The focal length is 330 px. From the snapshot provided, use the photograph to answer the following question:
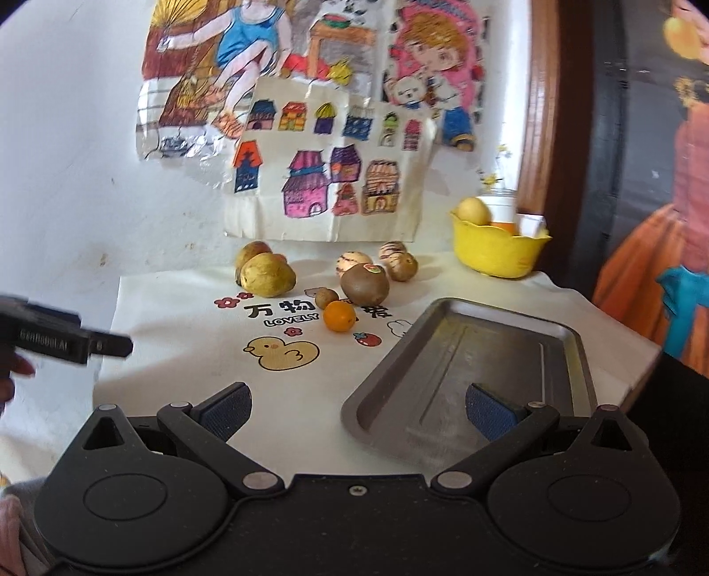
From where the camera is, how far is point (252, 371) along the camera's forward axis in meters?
0.275

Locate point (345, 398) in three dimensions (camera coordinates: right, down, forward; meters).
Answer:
(-0.010, 0.074, 0.260)

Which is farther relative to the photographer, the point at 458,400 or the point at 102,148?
the point at 102,148

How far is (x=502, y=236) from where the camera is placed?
0.513 metres

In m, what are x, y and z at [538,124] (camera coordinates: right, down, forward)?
(0.379, -0.382, 0.546)

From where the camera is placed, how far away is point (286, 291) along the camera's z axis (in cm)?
41.4

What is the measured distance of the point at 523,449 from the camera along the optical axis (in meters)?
0.063

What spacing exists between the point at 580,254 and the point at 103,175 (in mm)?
1028

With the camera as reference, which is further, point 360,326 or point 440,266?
point 440,266

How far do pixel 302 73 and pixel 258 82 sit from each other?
81 millimetres

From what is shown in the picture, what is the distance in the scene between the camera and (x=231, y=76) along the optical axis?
0.368 m

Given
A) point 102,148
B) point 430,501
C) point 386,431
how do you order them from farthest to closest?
point 102,148 > point 386,431 > point 430,501

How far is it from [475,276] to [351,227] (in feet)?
0.780

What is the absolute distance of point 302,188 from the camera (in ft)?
1.635

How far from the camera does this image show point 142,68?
11.67 inches

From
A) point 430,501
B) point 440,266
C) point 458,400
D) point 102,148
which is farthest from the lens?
point 440,266

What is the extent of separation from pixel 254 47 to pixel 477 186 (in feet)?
1.754

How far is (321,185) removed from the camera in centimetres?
50.8

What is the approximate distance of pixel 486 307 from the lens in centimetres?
42.4

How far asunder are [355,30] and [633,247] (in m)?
0.768

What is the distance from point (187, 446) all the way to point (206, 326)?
0.294m

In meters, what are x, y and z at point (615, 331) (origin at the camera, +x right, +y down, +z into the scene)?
(0.425, 0.043, 0.425)

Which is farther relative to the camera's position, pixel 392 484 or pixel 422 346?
pixel 422 346
